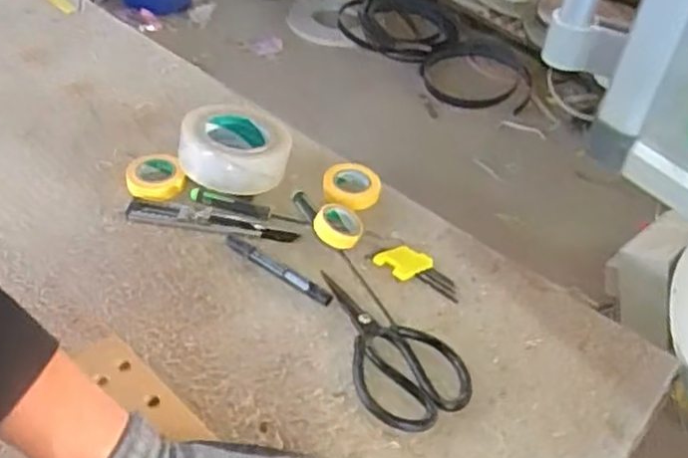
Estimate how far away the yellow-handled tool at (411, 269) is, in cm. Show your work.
Opposite edges: (369, 255), (456, 291)
Real size across the line of sight ≈ 9.7 cm
Size in the image = √((456 − 369)² + (291 − 255)²) = 94 px
Focal length ≈ 730 px
Distance from the camera = focal length × real size / size in the image = 730 × 9.7 / 94 = 75.3 cm
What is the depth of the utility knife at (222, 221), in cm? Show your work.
Opposite edges: (124, 211), (300, 235)
Real size across the line of sight ≈ 19.0 cm
Size in the image = √((300 − 124)² + (235 − 211)²) = 178 px
Distance from the camera = focal length × real size / size in the image = 730 × 19.0 / 178 = 77.9 cm
